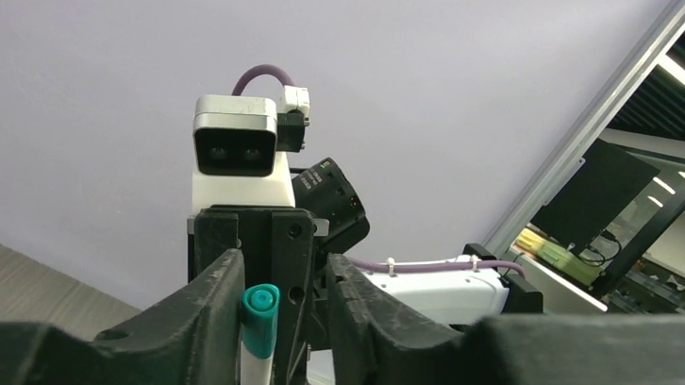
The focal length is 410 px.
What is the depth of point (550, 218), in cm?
82.7
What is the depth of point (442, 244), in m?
0.73
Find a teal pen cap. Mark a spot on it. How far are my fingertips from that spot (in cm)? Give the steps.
Where the fingertips would meet: pixel (283, 260), depth ≈ 14.9 cm
Teal pen cap: pixel (261, 295), depth ≈ 13.0 cm
Ahead = object depth - fingertip depth = 13.0 - 14.9 = -1.9 cm
Right of the fingertips ≈ -0.7 cm
Down from the fingertips ≈ 0.9 cm
Straight-line distance = √(ahead² + right² + down²) = √((-1.9)² + (-0.7)² + 0.9²) = 2.2 cm
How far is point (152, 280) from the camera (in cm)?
71.8
